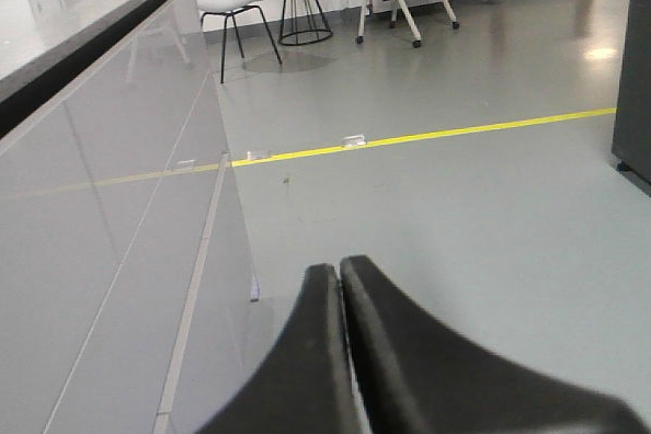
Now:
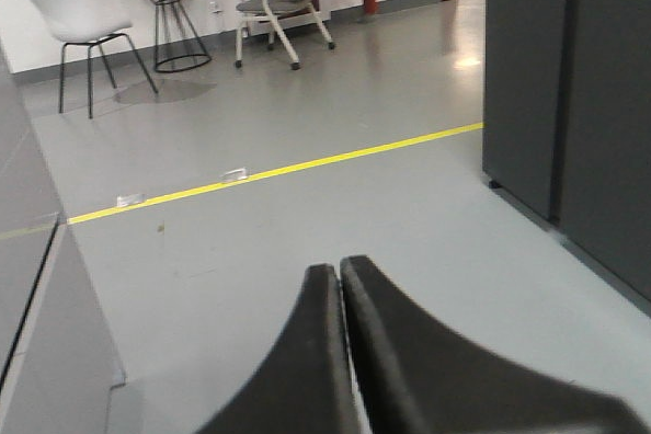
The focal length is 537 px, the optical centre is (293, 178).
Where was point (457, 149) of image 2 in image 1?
[584, 132]
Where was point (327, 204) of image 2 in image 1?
[443, 172]
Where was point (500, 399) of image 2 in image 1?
on the gripper
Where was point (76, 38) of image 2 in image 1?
[215, 8]
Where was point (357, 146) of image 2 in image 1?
[477, 122]
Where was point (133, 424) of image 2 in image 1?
[264, 331]
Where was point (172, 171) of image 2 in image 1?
[295, 133]
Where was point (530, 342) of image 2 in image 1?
[642, 311]
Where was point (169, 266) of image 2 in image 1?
[293, 213]
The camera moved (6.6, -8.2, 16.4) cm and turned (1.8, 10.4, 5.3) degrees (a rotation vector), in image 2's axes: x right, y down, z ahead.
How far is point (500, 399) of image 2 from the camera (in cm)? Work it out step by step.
Same point in image 1: it moves with the camera, so can't triangulate
Estimated depth ≈ 5.9 cm
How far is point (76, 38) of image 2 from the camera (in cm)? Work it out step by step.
Same point in image 1: (215, 8)
Lens distortion: small
Without the rotation = (215, 8) rotated by (-1.8, -10.4, -5.3) degrees = (97, 32)
Shift in x = 97 - 76 = 21 px
Pixels from centre = 97 - 293 = -196 px
Depth = (focal length · move right - pixels from centre · move ahead) / shift = (537 · 6.6 - (-196) · 16.4) / 21 = (3544.2 - (-3214.4)) / 21 = 6758.6 / 21 = 321.8 cm
